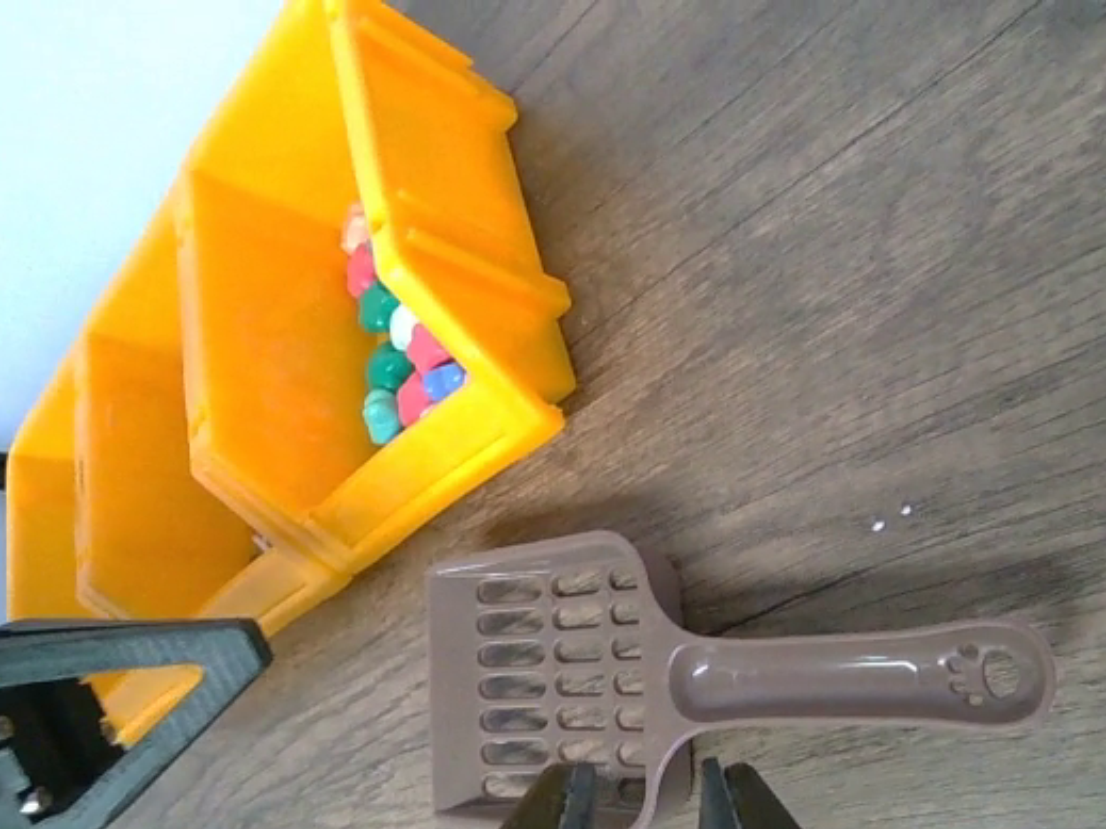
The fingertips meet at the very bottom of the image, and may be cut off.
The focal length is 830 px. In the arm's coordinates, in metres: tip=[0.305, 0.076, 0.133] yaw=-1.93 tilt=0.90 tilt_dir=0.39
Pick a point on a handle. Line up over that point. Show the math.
Handle: at (966, 672)
Where the gripper would land: (998, 740)
Gap right in the image ≈ -0.002 m
Gap up in the image ≈ 0.015 m
Image right, in the arm's axes = (cos(yaw), sin(yaw)) = (cos(-1.93), sin(-1.93)) = (-0.352, -0.936)
Image up, in the arm's axes = (-sin(yaw), cos(yaw)) = (0.936, -0.352)
Move = gap right × image right + gap up × image up = -0.002 × (-0.352, -0.936) + 0.015 × (0.936, -0.352) = (0.015, -0.003) m
Goal = tip + move = (0.305, 0.076) + (0.015, -0.003) = (0.320, 0.073) m
Distance to move = √(0.015² + (-0.003)²) = 0.015 m
Lined up to begin with (within 0.02 m)? 0.015 < 0.02, so yes
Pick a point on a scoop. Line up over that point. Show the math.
Scoop: at (563, 661)
Where the gripper would land: (998, 740)
Gap right in the image ≈ -0.136 m
Gap up in the image ≈ 0.017 m
Image right, in the arm's axes = (cos(yaw), sin(yaw)) = (cos(-1.93), sin(-1.93)) = (-0.352, -0.936)
Image up, in the arm's axes = (-sin(yaw), cos(yaw)) = (0.936, -0.352)
Move = gap right × image right + gap up × image up = -0.136 × (-0.352, -0.936) + 0.017 × (0.936, -0.352) = (0.064, 0.121) m
Goal = tip + move = (0.305, 0.076) + (0.064, 0.121) = (0.369, 0.197) m
Distance to move = √(0.064² + 0.121²) = 0.137 m
Lined up to begin with (within 0.02 m)? 0.137 ≥ 0.02, so no
